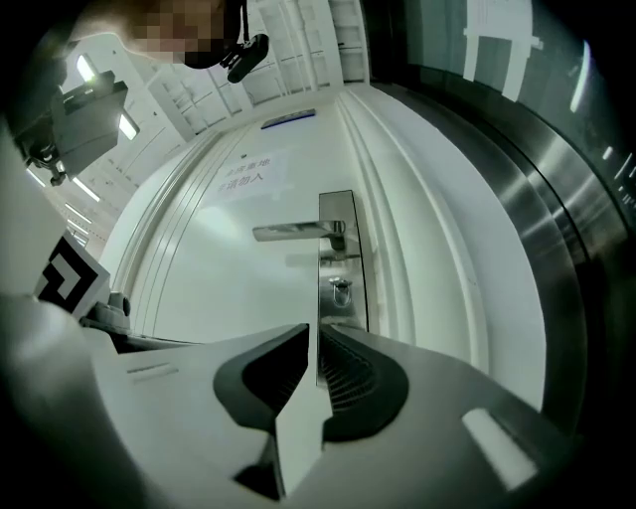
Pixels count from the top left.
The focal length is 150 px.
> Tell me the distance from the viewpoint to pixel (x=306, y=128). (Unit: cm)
49.9
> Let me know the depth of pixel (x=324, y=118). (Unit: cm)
52.2
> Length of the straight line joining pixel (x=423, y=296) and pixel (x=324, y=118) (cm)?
73.3
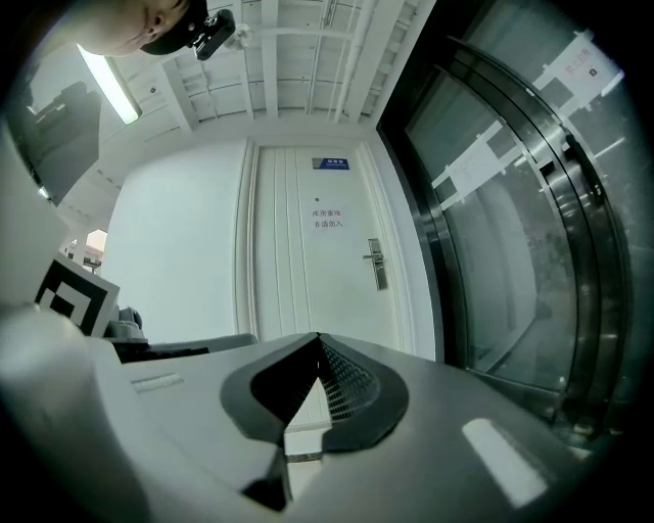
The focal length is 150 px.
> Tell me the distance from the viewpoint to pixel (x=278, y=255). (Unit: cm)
88.4
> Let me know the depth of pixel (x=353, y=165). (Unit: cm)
111.0
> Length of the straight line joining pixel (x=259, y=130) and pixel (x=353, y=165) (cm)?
88.6
